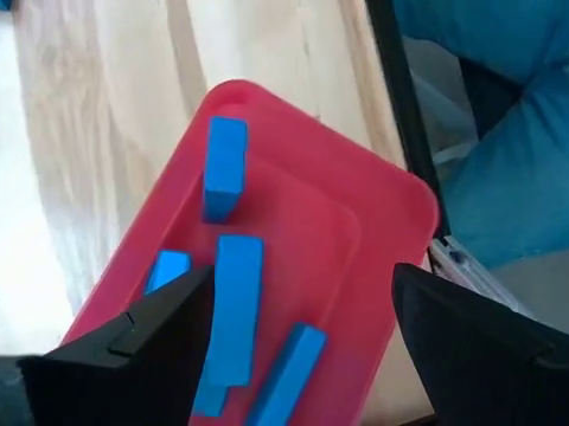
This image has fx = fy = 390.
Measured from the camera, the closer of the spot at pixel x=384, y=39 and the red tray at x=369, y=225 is the red tray at x=369, y=225.
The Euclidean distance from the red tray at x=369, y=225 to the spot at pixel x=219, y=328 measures 0.11 m.
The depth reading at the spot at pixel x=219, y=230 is 0.23 m.
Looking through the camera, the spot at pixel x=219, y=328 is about 0.19 m away.
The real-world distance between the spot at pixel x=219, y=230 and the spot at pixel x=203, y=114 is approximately 0.08 m.
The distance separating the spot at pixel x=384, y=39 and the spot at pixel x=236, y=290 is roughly 0.21 m.
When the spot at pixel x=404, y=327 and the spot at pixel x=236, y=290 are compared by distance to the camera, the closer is the spot at pixel x=404, y=327.
